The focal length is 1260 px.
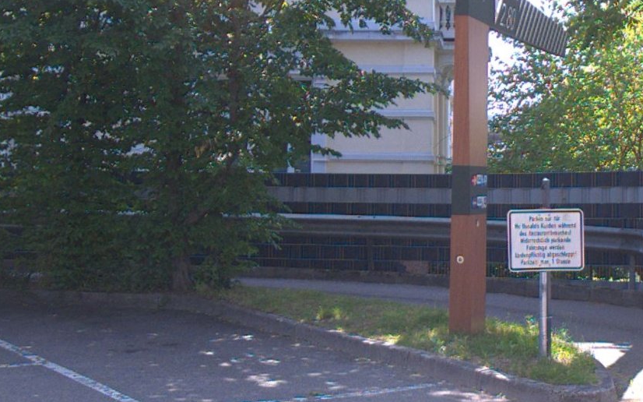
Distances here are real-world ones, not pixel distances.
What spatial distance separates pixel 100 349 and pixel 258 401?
2855 mm

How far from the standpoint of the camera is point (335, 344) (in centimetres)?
1147

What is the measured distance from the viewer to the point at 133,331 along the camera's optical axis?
1274cm

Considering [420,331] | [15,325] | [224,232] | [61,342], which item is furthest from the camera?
[224,232]

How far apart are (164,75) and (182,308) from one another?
2.50m

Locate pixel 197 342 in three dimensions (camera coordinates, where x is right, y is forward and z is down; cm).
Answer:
(-116, 1197, 126)

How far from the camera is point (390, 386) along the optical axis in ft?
31.9

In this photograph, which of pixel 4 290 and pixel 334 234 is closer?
pixel 4 290

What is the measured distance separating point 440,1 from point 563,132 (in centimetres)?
394

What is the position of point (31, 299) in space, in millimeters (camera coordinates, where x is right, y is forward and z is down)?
(-3312, 14832, 1074)

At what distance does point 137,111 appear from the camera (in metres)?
14.1

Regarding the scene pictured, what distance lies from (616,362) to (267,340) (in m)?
3.30

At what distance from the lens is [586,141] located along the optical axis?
79.4ft

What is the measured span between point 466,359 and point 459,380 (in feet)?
0.99

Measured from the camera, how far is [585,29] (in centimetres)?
1791

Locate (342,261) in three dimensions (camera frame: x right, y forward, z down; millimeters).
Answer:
(319, 18375, 834)

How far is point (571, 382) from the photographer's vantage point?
29.5ft

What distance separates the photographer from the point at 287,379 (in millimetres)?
10114

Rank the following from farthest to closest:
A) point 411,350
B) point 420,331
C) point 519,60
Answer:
point 519,60 > point 420,331 > point 411,350

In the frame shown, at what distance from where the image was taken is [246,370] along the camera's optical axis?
10459 millimetres

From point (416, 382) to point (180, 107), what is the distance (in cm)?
563

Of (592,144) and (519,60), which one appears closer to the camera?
(592,144)

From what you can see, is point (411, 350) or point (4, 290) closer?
point (411, 350)
